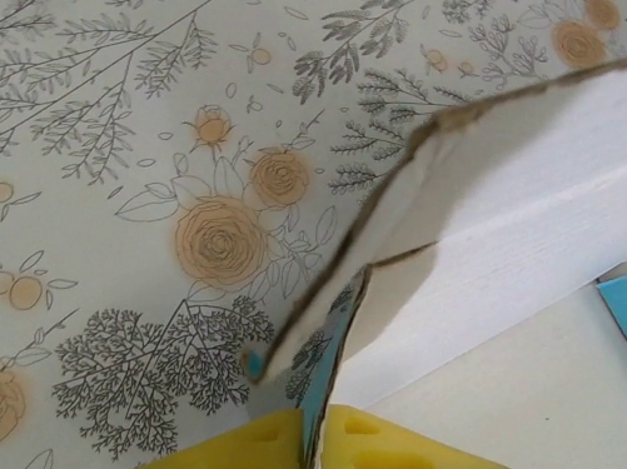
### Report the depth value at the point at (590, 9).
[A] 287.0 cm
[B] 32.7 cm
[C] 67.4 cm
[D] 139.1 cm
B

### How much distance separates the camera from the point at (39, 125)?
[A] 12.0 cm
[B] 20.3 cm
B

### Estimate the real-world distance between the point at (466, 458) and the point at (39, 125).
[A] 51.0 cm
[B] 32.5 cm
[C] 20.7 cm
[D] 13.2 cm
C

